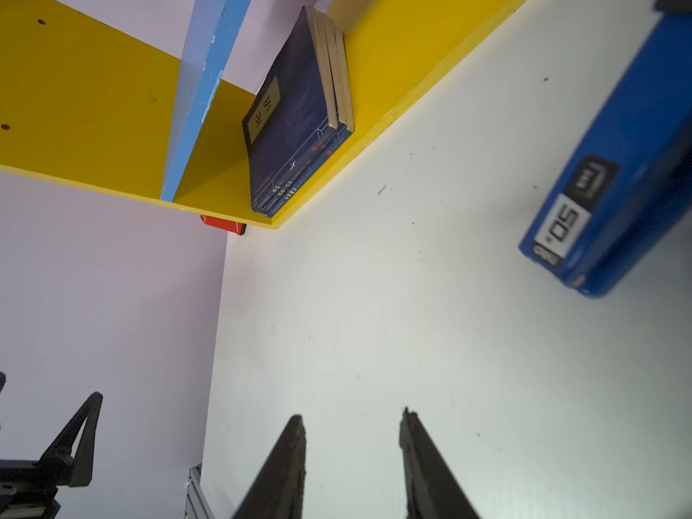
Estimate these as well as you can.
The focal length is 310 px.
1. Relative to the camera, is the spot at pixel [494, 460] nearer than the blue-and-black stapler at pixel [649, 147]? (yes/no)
No.
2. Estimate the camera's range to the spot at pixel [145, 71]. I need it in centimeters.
Maybe 38.2 cm.
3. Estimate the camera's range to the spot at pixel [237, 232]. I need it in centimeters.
The spot at pixel [237, 232] sits about 54.4 cm away.
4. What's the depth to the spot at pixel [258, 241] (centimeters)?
That's 47.8 cm.
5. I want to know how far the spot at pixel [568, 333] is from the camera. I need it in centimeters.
That's 13.9 cm.
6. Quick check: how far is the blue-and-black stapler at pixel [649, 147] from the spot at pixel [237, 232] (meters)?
Estimated: 0.533 m.
